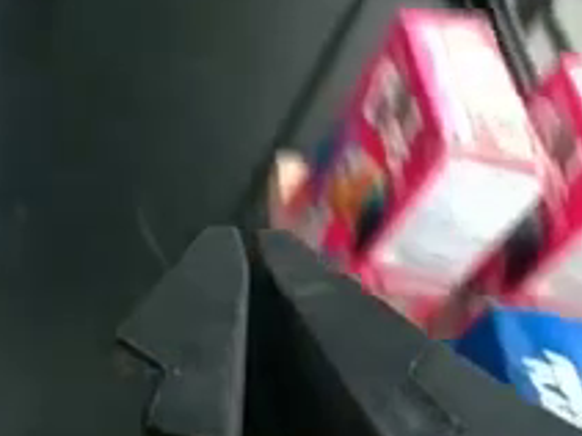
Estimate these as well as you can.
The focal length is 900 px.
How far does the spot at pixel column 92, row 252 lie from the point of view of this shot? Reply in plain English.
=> 418 millimetres, roughly.
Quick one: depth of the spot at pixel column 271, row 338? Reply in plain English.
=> 92 millimetres.
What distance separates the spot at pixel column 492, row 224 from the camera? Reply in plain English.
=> Depth: 321 millimetres.
